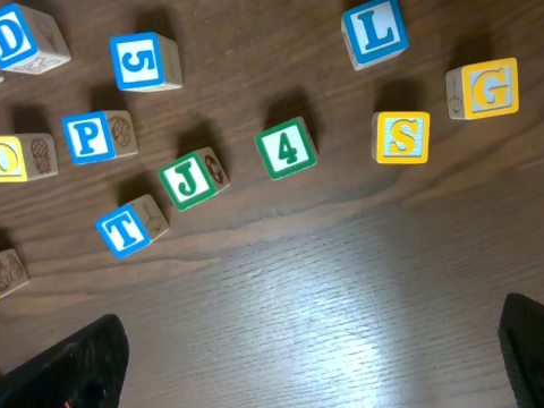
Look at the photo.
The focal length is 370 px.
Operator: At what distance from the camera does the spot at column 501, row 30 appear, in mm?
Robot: 213
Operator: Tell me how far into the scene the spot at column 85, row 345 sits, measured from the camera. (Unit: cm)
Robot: 8.3
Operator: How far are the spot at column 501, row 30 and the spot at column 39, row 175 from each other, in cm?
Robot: 31.6
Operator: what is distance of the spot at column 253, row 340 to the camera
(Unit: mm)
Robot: 292
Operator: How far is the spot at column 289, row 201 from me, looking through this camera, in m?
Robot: 0.260
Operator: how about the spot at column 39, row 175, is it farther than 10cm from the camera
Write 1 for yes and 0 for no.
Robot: 1
